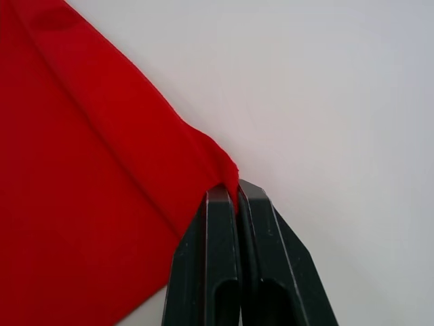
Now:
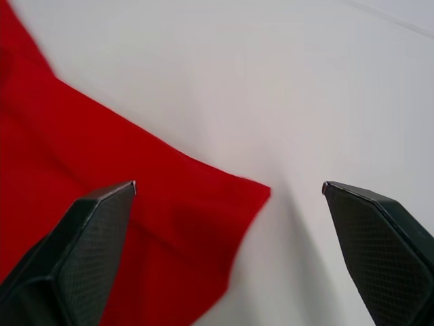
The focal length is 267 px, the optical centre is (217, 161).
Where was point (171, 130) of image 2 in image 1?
[186, 70]
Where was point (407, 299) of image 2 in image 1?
on the gripper
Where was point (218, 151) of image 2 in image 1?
[234, 82]
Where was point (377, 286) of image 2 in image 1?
on the gripper
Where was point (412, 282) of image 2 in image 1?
on the gripper
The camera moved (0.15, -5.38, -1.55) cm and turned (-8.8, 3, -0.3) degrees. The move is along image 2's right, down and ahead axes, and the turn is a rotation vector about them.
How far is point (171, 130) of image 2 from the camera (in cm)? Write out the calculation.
Same point in image 1: (186, 70)
Lens distortion: small
Without the rotation = (186, 70) rotated by (8.8, -3, 0.3) degrees = (170, 20)
Parallax in y = 20 - 130 = -110 px
Pixels from centre = 20 - 161 = -141 px
Depth = (focal length × move down - pixels from centre × move ahead) / parallax = (267 × (-5.38) - (-141) × (-1.55)) / (-110) = (-1436.46 - 218.55) / (-110) = -1655.01 / (-110) = 15.0 cm
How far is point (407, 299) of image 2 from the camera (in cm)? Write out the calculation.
Same point in image 1: it moves with the camera, so can't triangulate
Estimated depth ≈ 5.8 cm
